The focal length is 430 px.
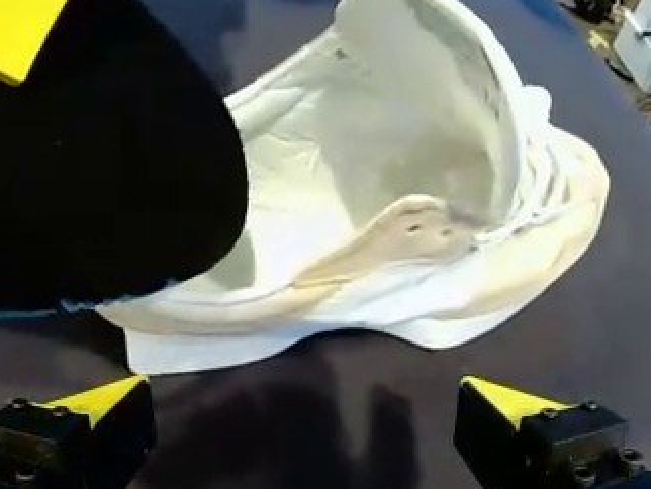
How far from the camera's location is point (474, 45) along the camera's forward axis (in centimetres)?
9.1

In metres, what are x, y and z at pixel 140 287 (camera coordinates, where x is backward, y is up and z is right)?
(-0.073, -0.008, -0.034)

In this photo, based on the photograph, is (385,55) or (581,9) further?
(581,9)

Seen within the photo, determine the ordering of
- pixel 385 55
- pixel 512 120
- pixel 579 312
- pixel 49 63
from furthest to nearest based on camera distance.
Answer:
pixel 579 312, pixel 385 55, pixel 512 120, pixel 49 63

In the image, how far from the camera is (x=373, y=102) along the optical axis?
0.504 ft

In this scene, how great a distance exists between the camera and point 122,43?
0.236ft

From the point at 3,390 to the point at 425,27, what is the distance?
256 mm

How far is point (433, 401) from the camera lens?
0.21m

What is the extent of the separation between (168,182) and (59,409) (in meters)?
0.05

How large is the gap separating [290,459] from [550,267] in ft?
0.52

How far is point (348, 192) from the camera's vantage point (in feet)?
0.64

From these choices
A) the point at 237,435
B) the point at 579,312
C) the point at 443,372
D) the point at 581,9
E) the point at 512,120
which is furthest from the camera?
the point at 581,9

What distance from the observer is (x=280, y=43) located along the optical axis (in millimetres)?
301

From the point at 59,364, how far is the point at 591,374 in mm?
305

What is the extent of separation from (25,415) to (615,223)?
1.141 ft

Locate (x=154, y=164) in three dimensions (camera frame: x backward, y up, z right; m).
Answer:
(-0.078, 0.015, -0.033)

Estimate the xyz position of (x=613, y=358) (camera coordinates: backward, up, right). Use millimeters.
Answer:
(-225, -76, 187)

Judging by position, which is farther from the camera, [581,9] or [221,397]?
[581,9]

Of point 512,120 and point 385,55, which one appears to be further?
point 385,55

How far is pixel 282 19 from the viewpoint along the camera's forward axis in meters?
0.32

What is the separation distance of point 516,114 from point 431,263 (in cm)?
6.6

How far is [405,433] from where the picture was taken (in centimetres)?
19.7

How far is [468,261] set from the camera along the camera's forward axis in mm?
178
